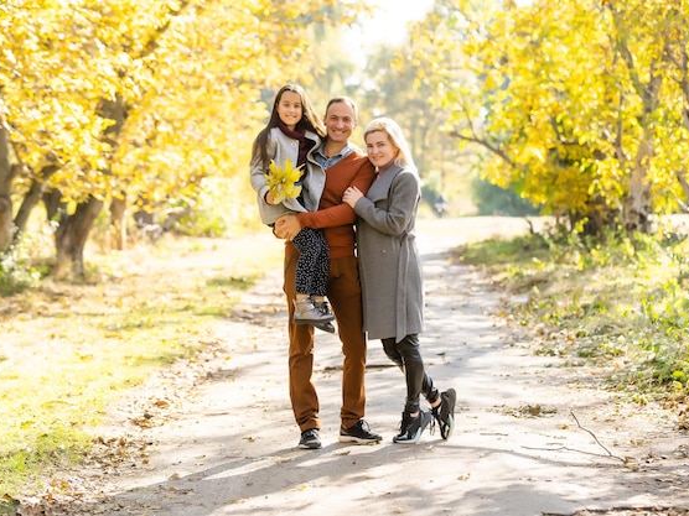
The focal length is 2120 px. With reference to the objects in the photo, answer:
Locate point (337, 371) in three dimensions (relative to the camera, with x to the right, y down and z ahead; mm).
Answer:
(-70, 1164, 21662)

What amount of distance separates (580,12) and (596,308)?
8416 millimetres

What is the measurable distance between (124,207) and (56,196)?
38.7 feet

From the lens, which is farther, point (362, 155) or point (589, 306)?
point (589, 306)

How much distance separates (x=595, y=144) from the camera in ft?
123

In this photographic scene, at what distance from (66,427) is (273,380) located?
497cm

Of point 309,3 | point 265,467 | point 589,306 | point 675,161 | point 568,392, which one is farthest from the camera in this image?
point 309,3

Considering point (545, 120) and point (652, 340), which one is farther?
point (545, 120)

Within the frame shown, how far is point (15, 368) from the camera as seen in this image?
70.4 ft

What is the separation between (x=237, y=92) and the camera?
4201 centimetres

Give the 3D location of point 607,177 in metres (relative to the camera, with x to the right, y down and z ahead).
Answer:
(4.57, -1.40, 36.88)

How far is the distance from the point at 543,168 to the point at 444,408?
90.1ft

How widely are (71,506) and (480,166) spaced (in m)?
38.3

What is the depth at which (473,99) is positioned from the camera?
43154 millimetres

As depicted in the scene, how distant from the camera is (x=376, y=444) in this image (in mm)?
14525

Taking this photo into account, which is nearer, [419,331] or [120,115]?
[419,331]

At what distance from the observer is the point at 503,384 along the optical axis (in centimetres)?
1935

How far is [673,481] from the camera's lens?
39.9ft

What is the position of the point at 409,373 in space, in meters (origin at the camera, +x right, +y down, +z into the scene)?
(0.44, 0.78, 14.41)

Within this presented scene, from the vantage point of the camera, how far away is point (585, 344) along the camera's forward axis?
23.0 metres

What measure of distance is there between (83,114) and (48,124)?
2.22m

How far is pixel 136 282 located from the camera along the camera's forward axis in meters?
41.2

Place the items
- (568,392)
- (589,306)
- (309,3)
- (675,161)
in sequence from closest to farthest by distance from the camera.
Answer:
(568,392), (589,306), (675,161), (309,3)
